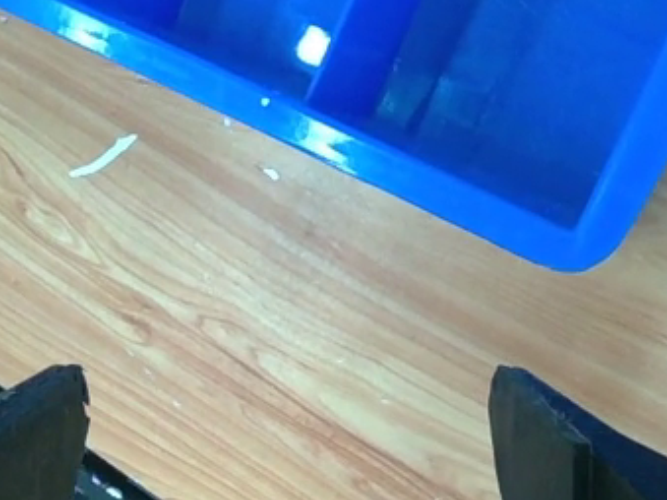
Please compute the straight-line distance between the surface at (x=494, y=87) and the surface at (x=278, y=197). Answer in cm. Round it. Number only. 9
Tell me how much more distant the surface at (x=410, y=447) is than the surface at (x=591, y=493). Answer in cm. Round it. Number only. 21
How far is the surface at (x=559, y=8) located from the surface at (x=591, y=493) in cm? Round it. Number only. 21
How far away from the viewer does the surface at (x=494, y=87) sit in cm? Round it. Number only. 28
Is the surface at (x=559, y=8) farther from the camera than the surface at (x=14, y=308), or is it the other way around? surface at (x=14, y=308)
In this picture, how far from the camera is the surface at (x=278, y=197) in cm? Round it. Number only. 31
